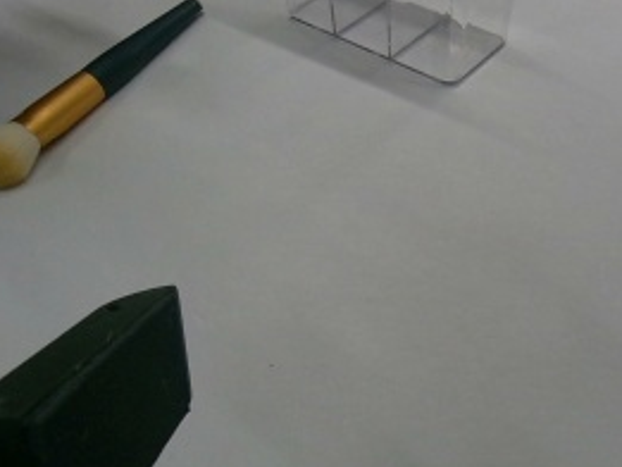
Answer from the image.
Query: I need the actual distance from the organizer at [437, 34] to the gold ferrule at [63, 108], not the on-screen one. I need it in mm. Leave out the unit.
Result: 190
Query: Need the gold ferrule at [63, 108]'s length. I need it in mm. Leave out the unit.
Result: 42
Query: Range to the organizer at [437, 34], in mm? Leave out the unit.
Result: 258
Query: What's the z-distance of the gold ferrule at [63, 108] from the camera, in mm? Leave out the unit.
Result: 257
